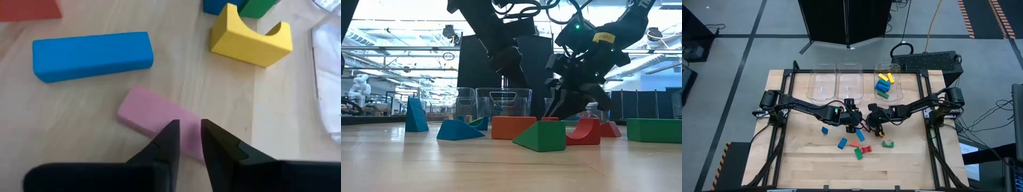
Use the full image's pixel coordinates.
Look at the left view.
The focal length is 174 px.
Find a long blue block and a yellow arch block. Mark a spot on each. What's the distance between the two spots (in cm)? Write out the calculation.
Long blue block: at (91, 55), depth ≈ 11.3 cm
Yellow arch block: at (250, 37), depth ≈ 13.3 cm
Gap in the image plane ≈ 11.5 cm
Depth gap = 13.3 - 11.3 = 2.0 cm
Total distance = √(gap in the image plane² + depth gap²) = √(11.5² + 2.0²) = 11.7 cm
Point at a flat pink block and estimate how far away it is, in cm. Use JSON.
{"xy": [154, 118], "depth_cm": 11.8}
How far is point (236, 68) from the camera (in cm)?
15.6
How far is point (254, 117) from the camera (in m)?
0.14
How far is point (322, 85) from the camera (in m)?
0.18
